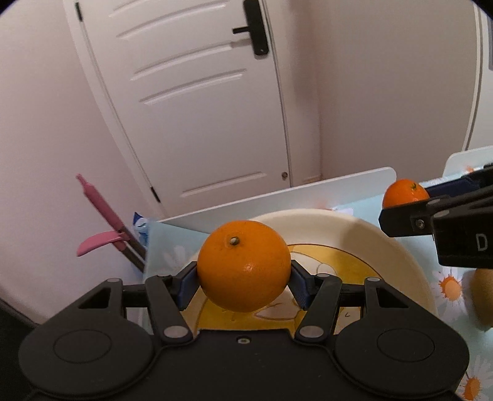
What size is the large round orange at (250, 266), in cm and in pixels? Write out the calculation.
Real size ≈ 5.5 cm
Edges: (197, 266), (290, 266)
Apparent size = 290 - 197 = 93 px
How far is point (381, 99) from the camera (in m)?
0.542
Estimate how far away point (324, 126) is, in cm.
105.3
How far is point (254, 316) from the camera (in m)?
0.170
